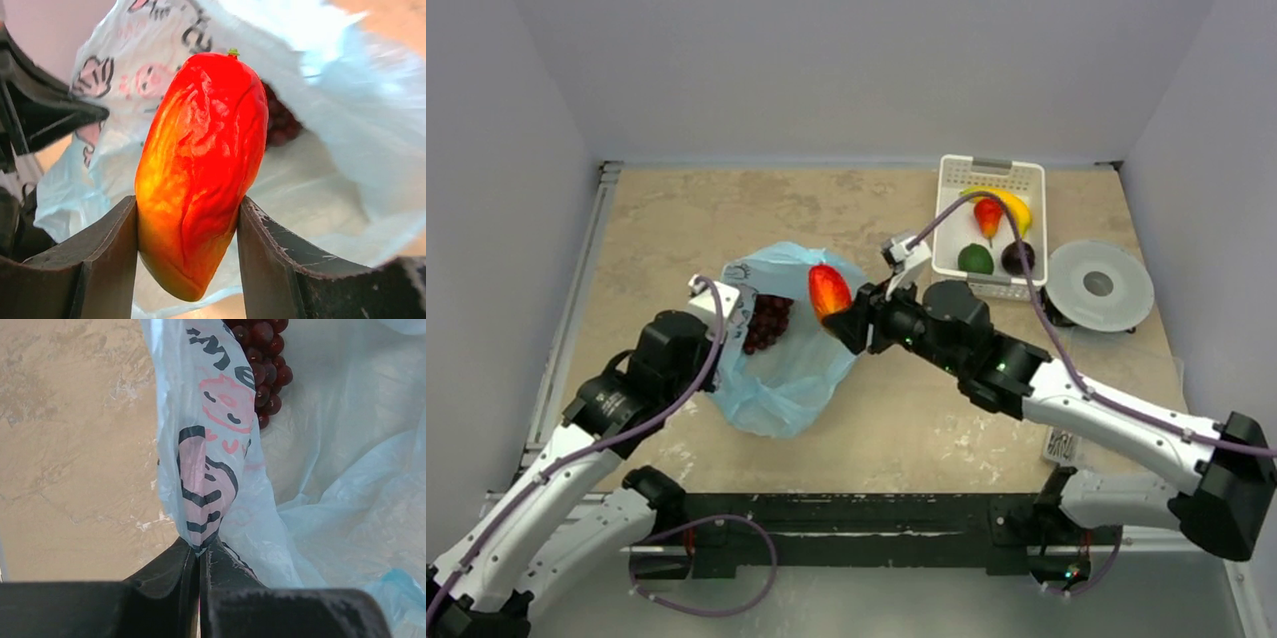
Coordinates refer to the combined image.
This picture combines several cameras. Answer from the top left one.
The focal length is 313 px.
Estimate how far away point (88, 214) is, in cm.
25.8
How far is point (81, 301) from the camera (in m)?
0.065
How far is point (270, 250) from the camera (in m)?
0.084
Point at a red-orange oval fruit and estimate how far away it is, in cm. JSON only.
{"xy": [203, 161], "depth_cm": 11.7}
